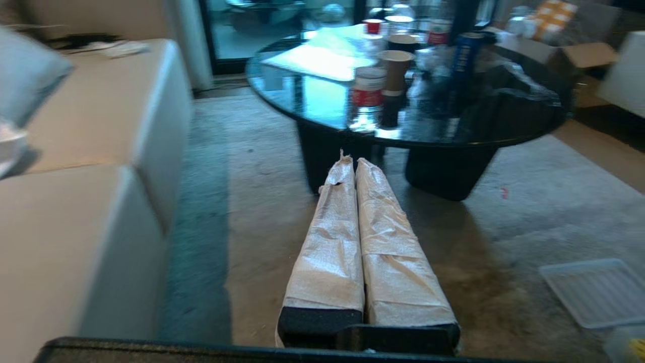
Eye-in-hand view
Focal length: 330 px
**depth from camera for the surface at [438, 264]
In m, please. Return JSON.**
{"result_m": 0.97}

**Find the depth of the surface at [205, 82]. In m, please. Return JSON.**
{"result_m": 1.91}

**Compare the depth of the surface at [223, 132] and the surface at [519, 178]. Which is farther? Return JSON.**
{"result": "surface at [223, 132]"}

**Depth-wise, which is further back, the surface at [618, 160] or the surface at [148, 176]? Return JSON.**
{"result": "surface at [618, 160]"}

**Estimate depth: the surface at [585, 133]. In m, please. Return JSON.**
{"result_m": 1.60}

**If I drew a straight line from the surface at [519, 178] to the surface at [585, 133], how long would it be in m? Return JSON.**
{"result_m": 0.64}

